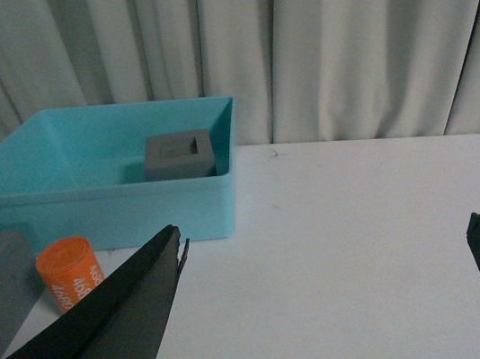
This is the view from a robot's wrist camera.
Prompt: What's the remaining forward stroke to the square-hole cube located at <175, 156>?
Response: 33.0 centimetres.

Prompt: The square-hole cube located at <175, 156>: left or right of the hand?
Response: Left.

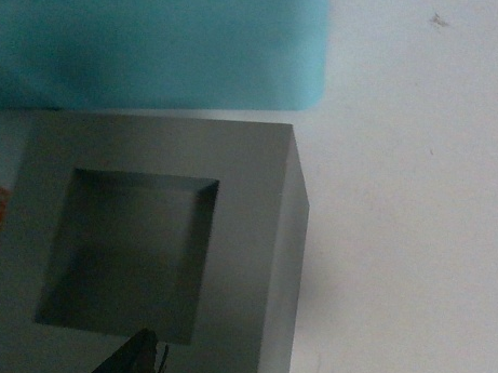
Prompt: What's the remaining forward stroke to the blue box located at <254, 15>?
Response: 8.9 centimetres.

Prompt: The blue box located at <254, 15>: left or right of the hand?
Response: Left.

